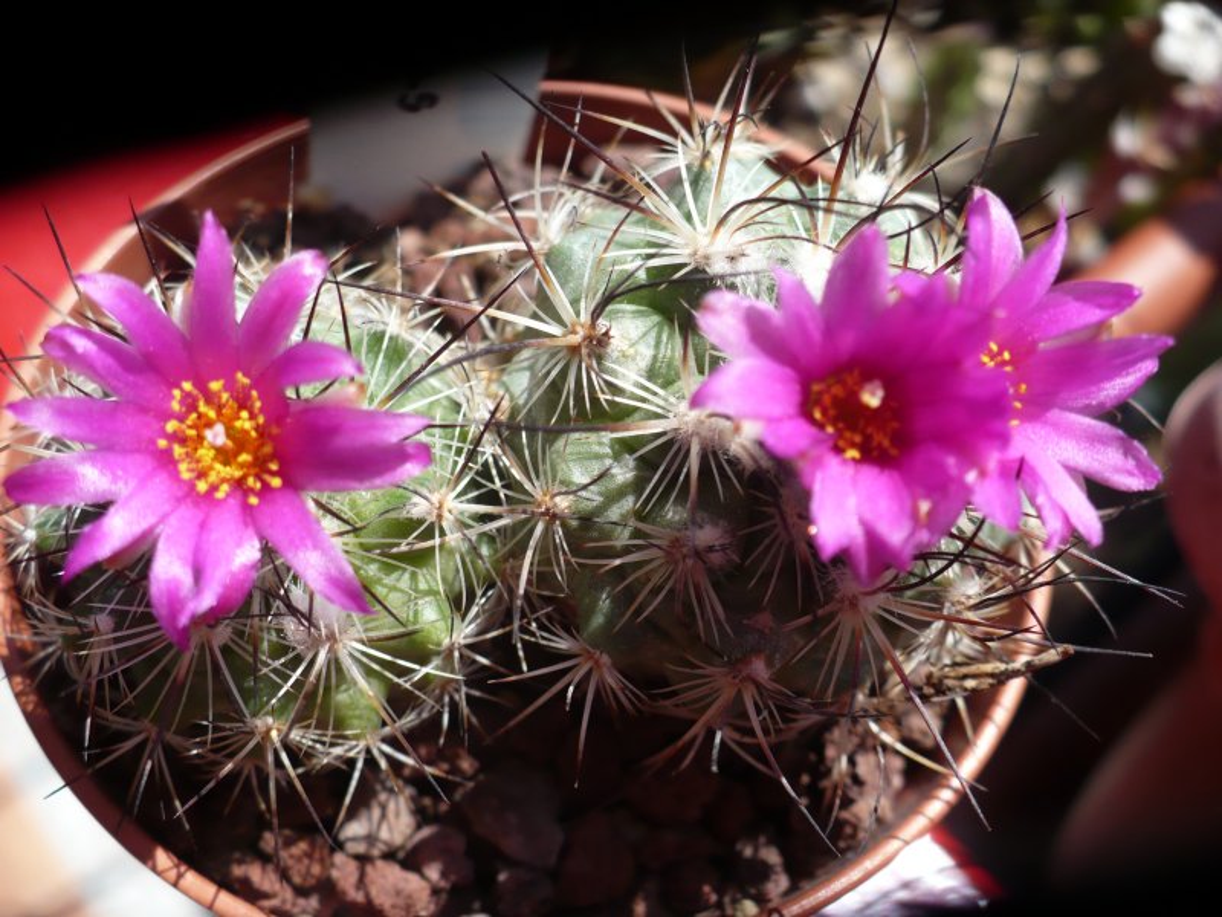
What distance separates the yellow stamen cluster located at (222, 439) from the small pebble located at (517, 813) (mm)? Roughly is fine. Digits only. 50
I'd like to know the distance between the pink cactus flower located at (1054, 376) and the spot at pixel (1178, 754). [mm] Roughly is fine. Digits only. 87
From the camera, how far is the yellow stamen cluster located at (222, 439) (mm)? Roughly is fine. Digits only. 106
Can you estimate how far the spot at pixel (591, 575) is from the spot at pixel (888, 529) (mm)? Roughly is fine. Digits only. 30
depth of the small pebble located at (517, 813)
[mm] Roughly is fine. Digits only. 141
